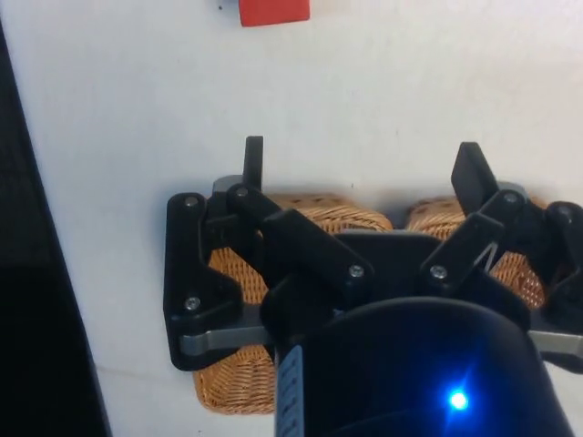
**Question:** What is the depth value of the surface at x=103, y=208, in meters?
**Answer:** 0.539 m.

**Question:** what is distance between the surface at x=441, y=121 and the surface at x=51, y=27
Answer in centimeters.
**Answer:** 33.3 cm.

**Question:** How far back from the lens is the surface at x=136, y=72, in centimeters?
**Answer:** 45.7 cm.

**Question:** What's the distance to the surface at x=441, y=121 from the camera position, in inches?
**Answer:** 19.8 in.

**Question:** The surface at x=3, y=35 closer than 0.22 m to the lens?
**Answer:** Nope.

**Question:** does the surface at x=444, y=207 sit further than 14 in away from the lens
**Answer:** Yep.

